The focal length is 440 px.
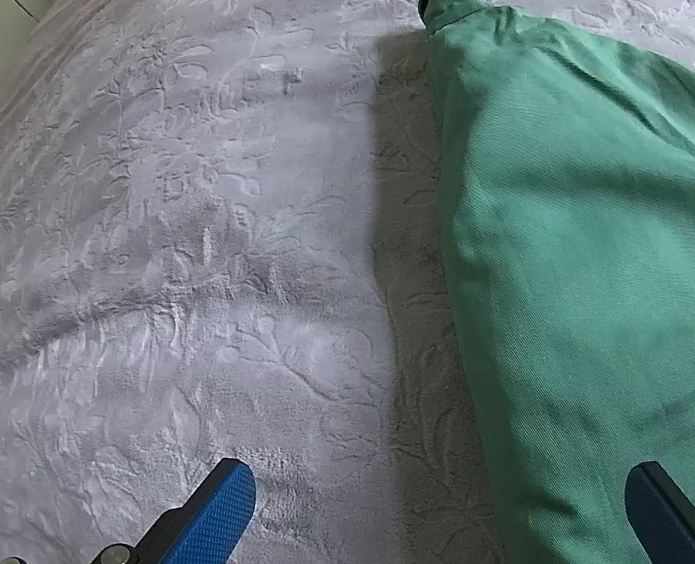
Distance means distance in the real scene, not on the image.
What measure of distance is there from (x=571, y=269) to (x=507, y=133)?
0.217 ft

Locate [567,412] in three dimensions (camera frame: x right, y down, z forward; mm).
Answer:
(71, 42, 127)

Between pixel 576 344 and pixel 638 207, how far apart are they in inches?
2.59

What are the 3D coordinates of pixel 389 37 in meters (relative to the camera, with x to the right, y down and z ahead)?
(0.021, -0.169, 0.271)

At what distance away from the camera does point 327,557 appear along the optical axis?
17.7cm

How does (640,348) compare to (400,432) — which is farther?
(400,432)

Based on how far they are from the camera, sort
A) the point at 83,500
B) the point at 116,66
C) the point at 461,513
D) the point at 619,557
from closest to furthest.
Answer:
the point at 619,557 < the point at 461,513 < the point at 83,500 < the point at 116,66

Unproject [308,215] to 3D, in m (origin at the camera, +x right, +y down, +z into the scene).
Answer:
(-0.022, -0.036, 0.240)

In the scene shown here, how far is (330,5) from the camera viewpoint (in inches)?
11.94

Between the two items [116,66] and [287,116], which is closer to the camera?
[287,116]

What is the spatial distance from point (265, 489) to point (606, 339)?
0.166 m

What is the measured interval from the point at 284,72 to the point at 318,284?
164 mm

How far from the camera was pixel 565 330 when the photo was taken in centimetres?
13.8

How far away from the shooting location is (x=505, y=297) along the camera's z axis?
0.151 meters

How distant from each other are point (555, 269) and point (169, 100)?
31.2 centimetres

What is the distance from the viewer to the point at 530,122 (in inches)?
6.75

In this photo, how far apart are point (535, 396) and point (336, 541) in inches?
4.57

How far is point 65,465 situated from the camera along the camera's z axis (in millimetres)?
242

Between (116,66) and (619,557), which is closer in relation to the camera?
(619,557)

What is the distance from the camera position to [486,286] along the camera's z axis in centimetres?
15.7

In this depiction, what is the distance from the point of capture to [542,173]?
164mm

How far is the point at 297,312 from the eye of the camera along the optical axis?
223 millimetres

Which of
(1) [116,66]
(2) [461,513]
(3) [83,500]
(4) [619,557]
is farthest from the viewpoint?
(1) [116,66]
